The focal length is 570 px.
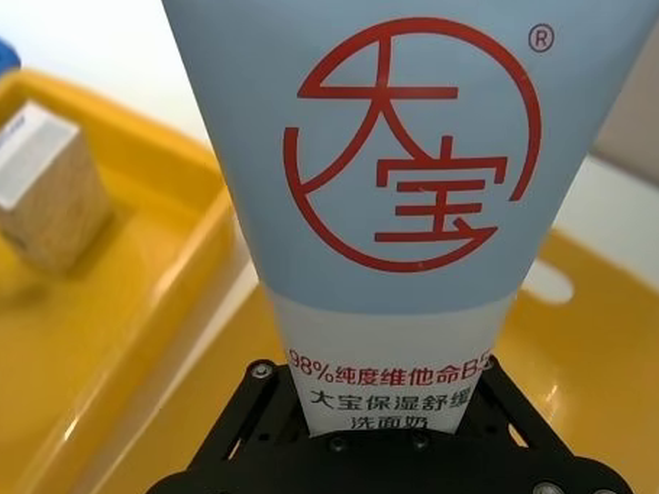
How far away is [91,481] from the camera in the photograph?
32.2 cm

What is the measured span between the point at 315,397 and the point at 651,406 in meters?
0.251

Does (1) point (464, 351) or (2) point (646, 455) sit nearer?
(1) point (464, 351)

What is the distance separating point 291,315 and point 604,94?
6.1 centimetres

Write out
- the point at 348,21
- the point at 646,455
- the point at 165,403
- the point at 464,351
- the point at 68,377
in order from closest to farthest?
1. the point at 348,21
2. the point at 464,351
3. the point at 165,403
4. the point at 646,455
5. the point at 68,377

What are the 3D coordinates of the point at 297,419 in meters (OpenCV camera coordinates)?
(-0.008, 0.042, 0.140)

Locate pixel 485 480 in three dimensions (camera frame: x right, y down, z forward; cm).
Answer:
(3.1, 4.6, 10.9)

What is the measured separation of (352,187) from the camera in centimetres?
8.0

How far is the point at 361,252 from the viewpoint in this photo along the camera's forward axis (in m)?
0.088

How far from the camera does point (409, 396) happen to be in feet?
0.375

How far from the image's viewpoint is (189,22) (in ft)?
0.234

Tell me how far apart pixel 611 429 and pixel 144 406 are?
274mm

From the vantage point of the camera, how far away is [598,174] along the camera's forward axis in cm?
45.2

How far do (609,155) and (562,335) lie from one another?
18.6cm

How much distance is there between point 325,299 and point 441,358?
2.7cm

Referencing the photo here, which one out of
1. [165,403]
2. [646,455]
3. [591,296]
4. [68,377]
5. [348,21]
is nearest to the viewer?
[348,21]

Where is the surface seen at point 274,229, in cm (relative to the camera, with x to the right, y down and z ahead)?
(-0.8, -0.3, 8.9)

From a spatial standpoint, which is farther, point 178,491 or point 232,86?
point 178,491

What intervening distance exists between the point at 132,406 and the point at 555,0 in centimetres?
33.8

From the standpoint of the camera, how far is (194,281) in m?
0.356

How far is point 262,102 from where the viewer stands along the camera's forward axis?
0.074 meters

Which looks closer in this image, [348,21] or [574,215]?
[348,21]

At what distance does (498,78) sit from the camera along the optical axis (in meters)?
0.070
